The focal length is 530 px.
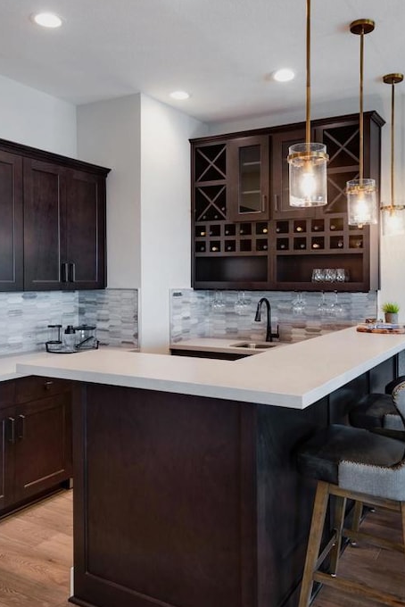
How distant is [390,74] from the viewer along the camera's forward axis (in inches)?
149

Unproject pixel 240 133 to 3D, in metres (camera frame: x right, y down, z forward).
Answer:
(0.34, -1.50, 4.61)

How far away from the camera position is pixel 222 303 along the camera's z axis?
17.0 ft

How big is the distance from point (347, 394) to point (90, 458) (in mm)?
1495

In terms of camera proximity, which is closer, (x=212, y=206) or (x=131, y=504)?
(x=131, y=504)

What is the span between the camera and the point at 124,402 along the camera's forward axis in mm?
2230

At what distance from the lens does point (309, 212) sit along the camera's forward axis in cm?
439

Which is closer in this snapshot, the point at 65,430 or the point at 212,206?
the point at 65,430

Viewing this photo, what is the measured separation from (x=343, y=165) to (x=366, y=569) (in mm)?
3086

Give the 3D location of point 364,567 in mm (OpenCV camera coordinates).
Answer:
(791, 1282, 2656)

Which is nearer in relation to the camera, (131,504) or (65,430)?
(131,504)

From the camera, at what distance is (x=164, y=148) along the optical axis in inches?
180

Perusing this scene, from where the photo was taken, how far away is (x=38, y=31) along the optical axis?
3.15 metres

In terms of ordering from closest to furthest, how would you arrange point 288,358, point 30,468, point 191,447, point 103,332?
1. point 191,447
2. point 288,358
3. point 30,468
4. point 103,332

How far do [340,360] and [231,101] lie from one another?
2855mm

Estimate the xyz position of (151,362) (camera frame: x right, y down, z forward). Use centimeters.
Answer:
(-22, 25, 232)

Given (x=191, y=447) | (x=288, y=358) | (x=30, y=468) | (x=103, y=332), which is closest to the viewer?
(x=191, y=447)

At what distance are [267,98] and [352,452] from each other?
10.5ft

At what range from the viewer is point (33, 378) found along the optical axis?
3.44 meters

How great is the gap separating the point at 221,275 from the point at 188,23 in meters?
2.63

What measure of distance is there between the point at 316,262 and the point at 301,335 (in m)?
0.66

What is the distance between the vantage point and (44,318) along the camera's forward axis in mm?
4290

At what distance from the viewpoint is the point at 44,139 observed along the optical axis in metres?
4.27
